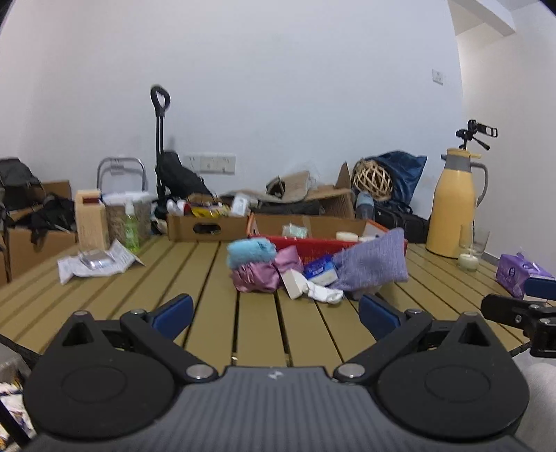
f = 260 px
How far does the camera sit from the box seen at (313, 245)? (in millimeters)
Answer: It's 478 mm away.
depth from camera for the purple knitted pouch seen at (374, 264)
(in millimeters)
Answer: Estimated at 376 mm.
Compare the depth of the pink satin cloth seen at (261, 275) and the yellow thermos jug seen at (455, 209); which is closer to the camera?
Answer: That would be the pink satin cloth.
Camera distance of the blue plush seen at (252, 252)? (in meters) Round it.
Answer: It's 0.42 m away.
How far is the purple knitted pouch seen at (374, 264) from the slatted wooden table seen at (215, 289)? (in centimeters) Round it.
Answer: Just about 26 cm.
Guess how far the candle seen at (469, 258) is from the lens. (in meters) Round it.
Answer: About 0.52 m from the camera.
